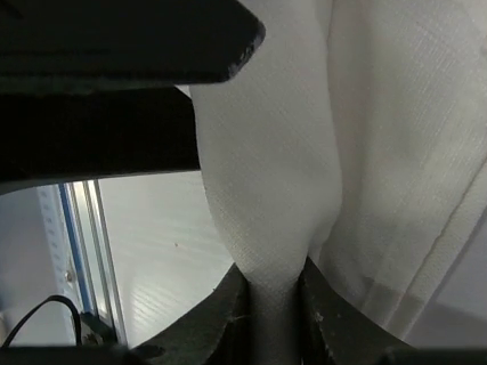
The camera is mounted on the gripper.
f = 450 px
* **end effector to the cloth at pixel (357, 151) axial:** 1.5 centimeters
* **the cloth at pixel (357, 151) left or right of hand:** Right
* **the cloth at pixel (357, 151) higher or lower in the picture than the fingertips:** Higher
